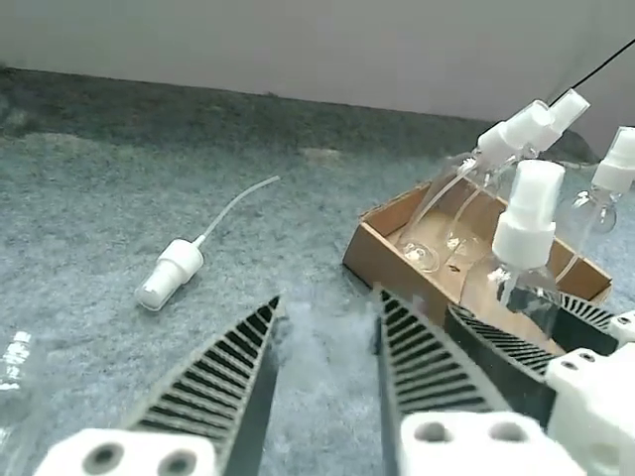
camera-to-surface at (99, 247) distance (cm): 28.0
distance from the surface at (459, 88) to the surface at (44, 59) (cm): 45.8
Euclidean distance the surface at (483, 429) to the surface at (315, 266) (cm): 25.2
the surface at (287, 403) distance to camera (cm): 24.2
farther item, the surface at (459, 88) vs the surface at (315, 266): surface at (459, 88)
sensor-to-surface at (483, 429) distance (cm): 7.3
